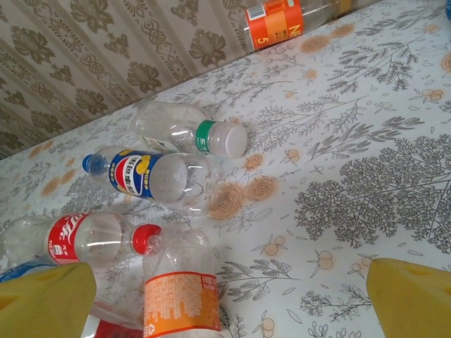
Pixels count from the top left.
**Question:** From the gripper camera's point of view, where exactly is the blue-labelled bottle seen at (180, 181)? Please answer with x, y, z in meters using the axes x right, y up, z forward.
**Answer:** (-0.045, -0.012, 0.266)

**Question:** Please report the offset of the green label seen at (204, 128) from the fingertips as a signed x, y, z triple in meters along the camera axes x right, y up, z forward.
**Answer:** (-0.027, 0.081, 0.217)

